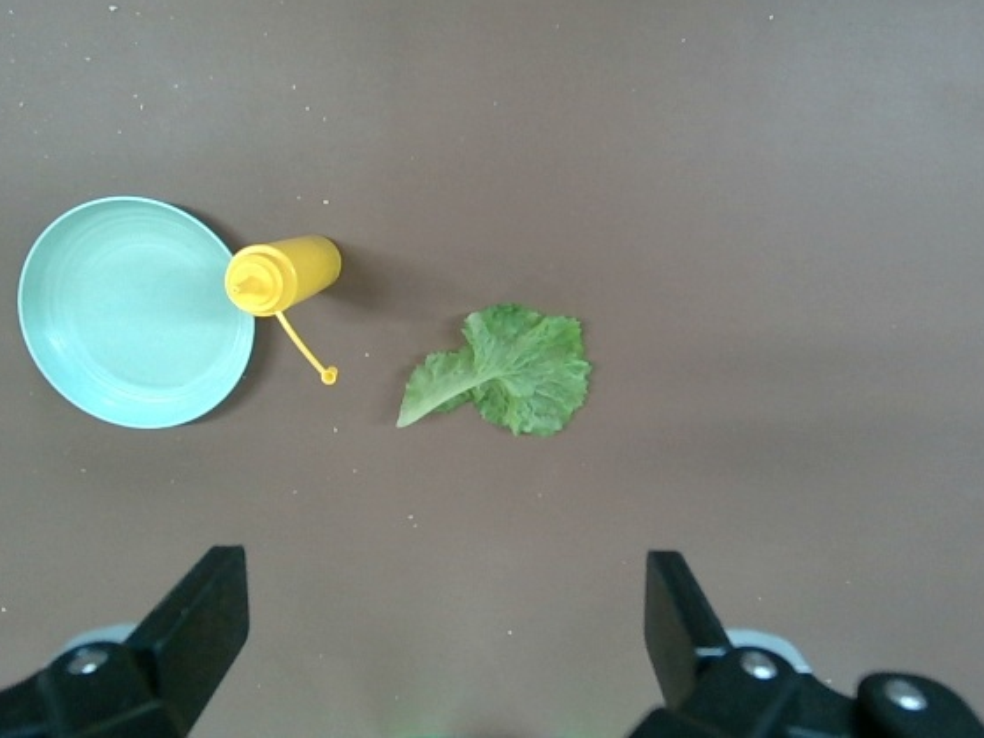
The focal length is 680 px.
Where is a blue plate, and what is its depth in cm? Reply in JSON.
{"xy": [132, 325], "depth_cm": 58.8}
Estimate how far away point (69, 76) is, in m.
0.56
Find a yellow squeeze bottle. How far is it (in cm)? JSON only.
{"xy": [269, 276], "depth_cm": 43.4}
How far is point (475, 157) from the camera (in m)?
0.57
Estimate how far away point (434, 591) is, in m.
0.64
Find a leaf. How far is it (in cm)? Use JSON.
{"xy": [522, 369], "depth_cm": 58.3}
